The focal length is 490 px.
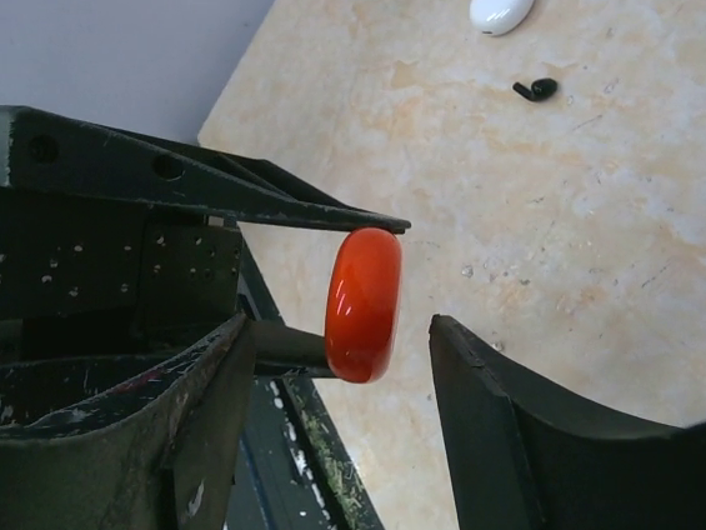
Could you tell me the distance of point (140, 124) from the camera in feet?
2.414

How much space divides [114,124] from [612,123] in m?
0.679

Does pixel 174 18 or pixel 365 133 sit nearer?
pixel 365 133

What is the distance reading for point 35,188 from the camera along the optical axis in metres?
0.129

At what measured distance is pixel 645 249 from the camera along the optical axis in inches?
10.27

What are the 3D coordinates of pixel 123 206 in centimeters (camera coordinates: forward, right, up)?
(16.5, -7.7, 2.0)

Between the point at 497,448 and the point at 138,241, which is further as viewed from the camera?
the point at 138,241

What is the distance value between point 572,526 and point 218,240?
0.557 feet

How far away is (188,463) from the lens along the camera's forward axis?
3.41 inches

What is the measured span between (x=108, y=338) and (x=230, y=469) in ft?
0.276

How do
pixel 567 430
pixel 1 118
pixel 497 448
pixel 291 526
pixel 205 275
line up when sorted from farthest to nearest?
pixel 291 526, pixel 205 275, pixel 1 118, pixel 497 448, pixel 567 430

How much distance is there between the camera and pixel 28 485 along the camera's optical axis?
0.156ft

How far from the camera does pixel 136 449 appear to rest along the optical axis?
6.6 centimetres

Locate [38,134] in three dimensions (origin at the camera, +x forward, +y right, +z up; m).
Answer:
(0.128, -0.083, 0.034)

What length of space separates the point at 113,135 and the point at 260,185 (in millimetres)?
51

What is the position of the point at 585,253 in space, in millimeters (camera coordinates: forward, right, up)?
(284, 136, 7)

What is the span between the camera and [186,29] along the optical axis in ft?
2.252

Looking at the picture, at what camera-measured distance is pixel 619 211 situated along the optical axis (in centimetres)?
27.5

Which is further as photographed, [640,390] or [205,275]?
[640,390]

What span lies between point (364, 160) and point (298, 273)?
0.123 m

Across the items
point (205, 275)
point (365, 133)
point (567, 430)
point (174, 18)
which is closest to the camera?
point (567, 430)

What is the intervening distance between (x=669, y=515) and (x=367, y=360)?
100mm

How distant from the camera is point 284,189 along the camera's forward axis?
0.643 ft
